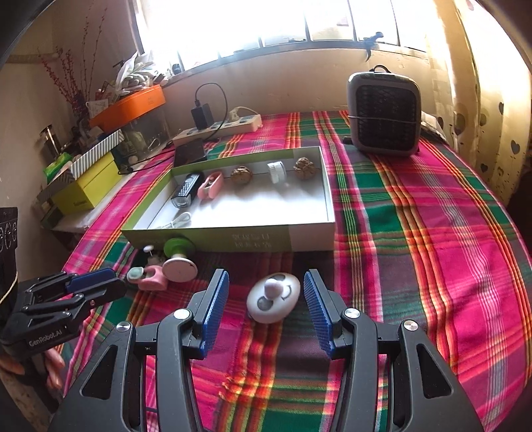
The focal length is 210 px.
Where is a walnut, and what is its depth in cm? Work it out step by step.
Location: (305, 168)
Edge pixels: (299, 158), (309, 178)
Span in pixels = sqrt((309 - 299)^2 + (178 - 158)^2) = 22 px
True span ≈ 2.7 cm
Distance from the camera = focal length * true span / span in pixels = 210 * 2.7 / 22 = 25.8 cm
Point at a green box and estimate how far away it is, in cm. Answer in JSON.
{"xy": [261, 215], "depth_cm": 22.9}
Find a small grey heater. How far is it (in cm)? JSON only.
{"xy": [383, 101], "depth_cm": 21.5}
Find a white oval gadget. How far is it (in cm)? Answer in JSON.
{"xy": [272, 297], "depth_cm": 13.4}
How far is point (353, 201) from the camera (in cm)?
21.6
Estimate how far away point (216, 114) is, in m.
0.60
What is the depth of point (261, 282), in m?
0.15
